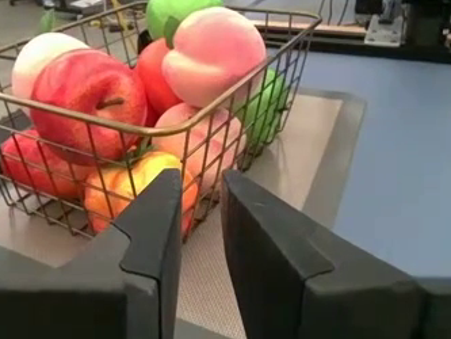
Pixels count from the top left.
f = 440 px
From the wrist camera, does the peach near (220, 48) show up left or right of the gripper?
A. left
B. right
B. right
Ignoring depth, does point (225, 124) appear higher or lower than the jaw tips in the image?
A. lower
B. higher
B. higher
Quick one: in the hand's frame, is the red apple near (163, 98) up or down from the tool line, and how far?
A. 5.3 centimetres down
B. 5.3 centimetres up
A. 5.3 centimetres down
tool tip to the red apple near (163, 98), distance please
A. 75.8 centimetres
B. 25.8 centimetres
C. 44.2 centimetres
B. 25.8 centimetres
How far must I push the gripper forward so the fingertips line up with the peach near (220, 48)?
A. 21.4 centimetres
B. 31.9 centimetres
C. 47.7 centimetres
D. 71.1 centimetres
A. 21.4 centimetres
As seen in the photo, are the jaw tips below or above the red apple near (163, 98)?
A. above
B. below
B. below
